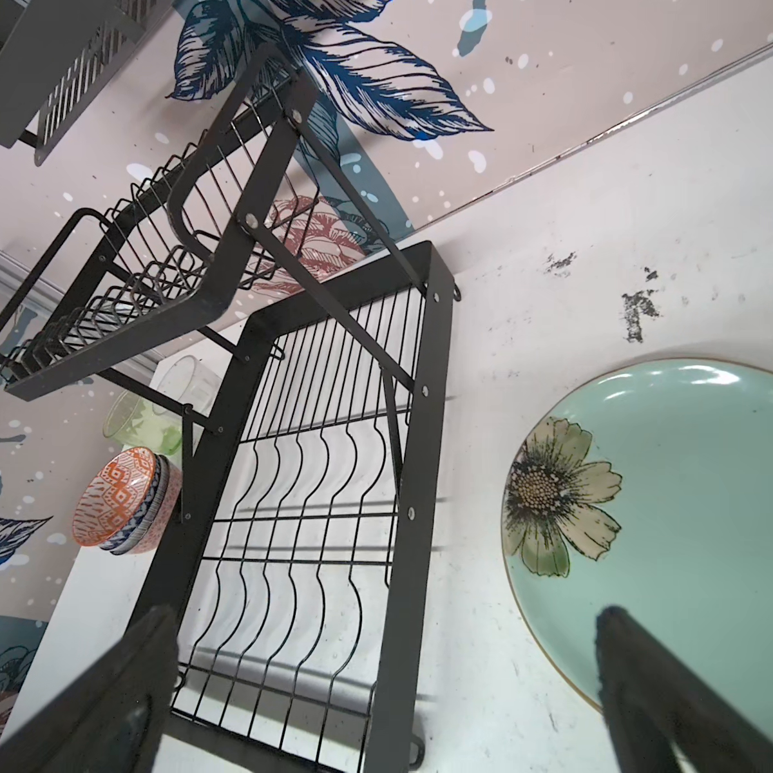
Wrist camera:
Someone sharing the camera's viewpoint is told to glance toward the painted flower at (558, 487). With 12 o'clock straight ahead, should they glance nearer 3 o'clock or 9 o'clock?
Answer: 3 o'clock
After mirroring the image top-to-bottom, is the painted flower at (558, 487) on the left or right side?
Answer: Right
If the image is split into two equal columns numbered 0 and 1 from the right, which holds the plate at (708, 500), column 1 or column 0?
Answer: Column 0
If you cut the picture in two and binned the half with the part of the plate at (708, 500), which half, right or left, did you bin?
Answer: Right
